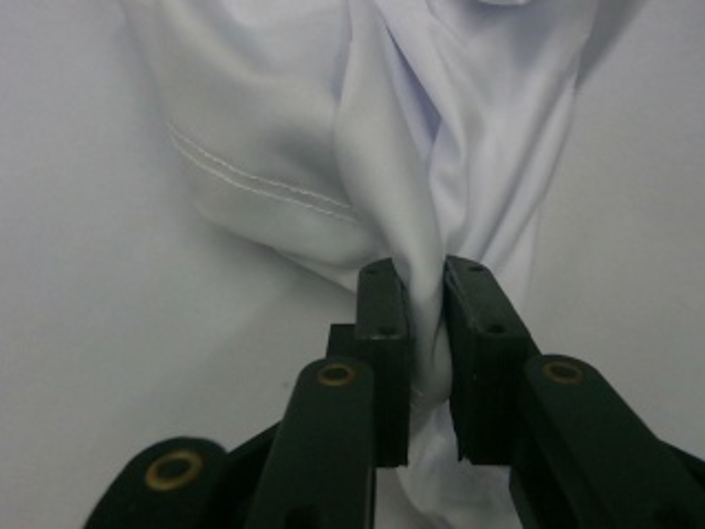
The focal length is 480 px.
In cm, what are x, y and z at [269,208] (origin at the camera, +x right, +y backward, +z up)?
(-1.8, -10.5, 1.2)

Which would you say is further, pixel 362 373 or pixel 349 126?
pixel 349 126

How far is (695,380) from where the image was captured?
0.118m

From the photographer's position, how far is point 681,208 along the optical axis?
0.132m

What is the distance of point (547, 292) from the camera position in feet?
0.406

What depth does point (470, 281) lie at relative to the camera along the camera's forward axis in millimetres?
91

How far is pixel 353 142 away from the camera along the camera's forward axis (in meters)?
0.095

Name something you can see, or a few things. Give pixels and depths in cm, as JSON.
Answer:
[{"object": "white cloth", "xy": [410, 142], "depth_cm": 10.9}]

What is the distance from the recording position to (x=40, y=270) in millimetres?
123

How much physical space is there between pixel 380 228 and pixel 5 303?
95 mm

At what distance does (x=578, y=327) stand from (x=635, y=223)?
36 mm

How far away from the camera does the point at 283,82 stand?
0.340 feet

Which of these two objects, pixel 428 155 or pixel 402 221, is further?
pixel 428 155

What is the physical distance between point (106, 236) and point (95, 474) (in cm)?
5.7

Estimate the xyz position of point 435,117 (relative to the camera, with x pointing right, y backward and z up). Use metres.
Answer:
(0.024, -0.135, 0.042)

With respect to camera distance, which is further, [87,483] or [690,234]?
[690,234]

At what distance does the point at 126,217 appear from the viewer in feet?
0.418

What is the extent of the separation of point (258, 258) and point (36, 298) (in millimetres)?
58
